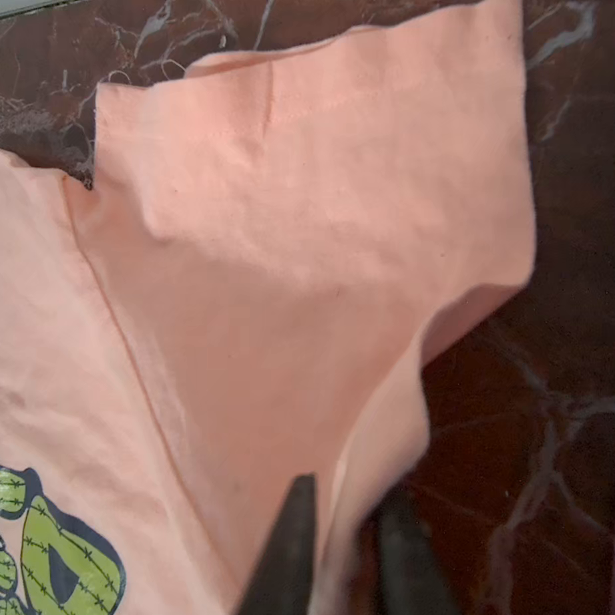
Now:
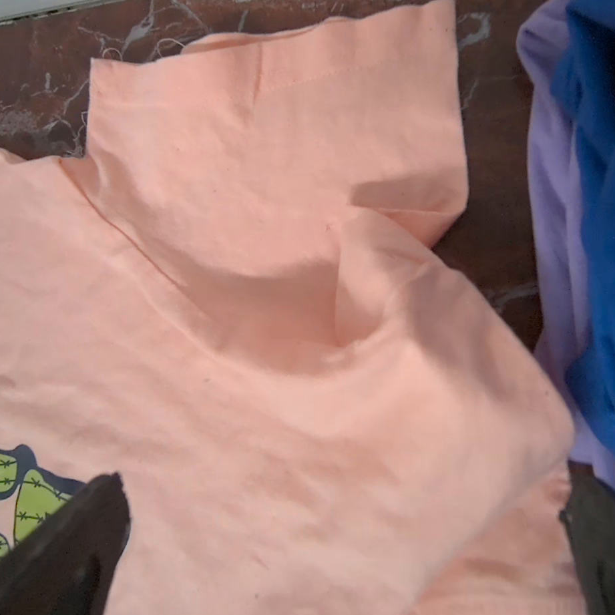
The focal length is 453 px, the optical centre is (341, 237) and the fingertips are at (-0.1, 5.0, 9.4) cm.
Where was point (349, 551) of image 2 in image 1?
out of view
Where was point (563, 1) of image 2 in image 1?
out of view
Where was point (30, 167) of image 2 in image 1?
[30, 176]
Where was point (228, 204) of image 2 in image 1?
[228, 256]
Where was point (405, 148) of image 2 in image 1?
[449, 197]
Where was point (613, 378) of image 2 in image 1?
out of view
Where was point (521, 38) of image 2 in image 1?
out of view
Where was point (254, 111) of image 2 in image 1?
[263, 146]
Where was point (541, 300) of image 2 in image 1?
out of view
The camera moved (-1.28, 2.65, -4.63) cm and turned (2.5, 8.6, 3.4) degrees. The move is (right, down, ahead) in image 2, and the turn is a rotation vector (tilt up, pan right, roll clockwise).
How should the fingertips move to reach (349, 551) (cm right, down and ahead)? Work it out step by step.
Same point in image 1: out of view, so can't triangulate
Depth: about 19.8 cm
Right of the camera: about 0.4 cm
Down from the camera: about 12.9 cm
Offset = (right, down, depth) - fingertips = (0.4, 12.9, 19.8) - (-0.1, 5.0, 9.4) = (0.5, 7.9, 10.4) cm
Is that point where the fingertips would close? no
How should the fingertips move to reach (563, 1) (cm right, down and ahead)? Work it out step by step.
Same point in image 1: out of view, so can't triangulate
Depth: about 16.2 cm
Right of the camera: about 8.0 cm
Down from the camera: about -7.9 cm
Offset = (right, down, depth) - fingertips = (8.0, -7.9, 16.2) - (-0.1, 5.0, 9.4) = (8.1, -12.9, 6.8) cm
Is that point where the fingertips would close? no
